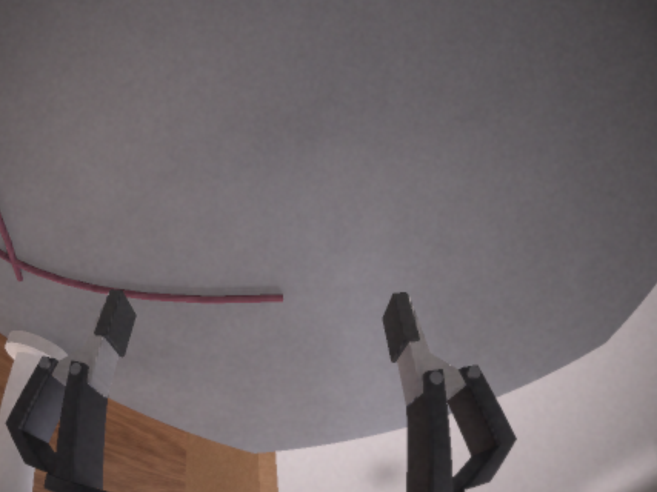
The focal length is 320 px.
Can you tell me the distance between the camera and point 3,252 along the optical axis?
6.27 inches

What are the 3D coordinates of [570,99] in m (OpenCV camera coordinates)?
(0.164, -0.095, 0.158)

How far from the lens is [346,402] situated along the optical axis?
1.603 ft

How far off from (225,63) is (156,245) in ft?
0.41

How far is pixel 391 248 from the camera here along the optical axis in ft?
0.75

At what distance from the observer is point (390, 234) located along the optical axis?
219mm

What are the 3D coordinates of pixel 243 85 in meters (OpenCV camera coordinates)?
(-0.037, -0.074, 0.132)

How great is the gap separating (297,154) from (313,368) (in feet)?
0.90

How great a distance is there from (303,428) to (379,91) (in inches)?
25.43

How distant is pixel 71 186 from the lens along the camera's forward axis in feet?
0.47

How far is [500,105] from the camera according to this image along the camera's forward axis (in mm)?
159

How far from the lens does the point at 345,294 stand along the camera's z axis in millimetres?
261

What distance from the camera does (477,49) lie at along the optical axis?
0.439 ft

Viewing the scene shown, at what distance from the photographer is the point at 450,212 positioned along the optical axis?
0.21 metres

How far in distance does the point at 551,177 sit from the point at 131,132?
28.1cm

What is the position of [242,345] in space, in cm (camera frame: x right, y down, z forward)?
(-8.3, 9.8, 29.8)
